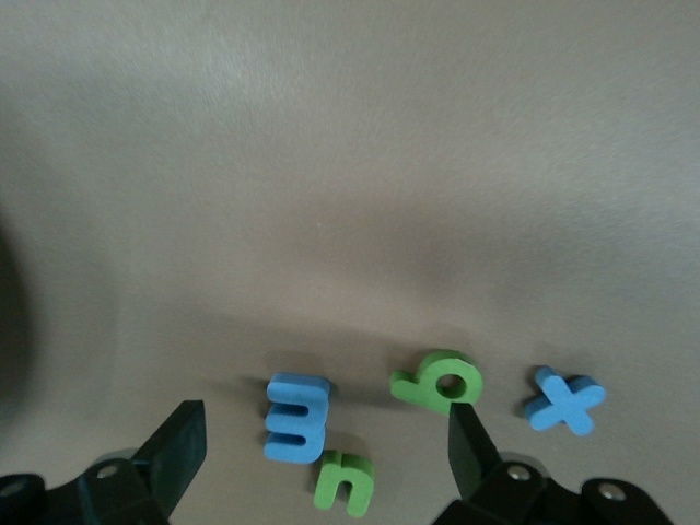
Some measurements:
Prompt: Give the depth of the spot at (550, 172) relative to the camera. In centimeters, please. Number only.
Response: 14.7

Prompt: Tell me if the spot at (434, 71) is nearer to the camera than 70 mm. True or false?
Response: False.

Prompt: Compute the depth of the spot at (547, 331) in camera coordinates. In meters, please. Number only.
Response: 0.162

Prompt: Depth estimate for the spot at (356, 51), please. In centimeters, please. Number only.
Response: 14.0

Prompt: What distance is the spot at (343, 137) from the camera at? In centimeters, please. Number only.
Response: 14.7

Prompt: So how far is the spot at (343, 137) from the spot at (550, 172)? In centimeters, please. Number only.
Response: 7.3

